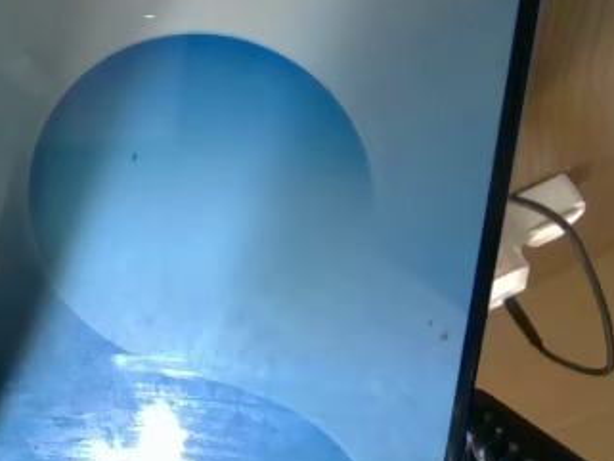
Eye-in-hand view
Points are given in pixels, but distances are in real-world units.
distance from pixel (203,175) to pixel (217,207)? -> Approximately 0.4 cm.
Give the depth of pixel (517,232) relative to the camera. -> 46.0 cm.
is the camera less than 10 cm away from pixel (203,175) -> Yep
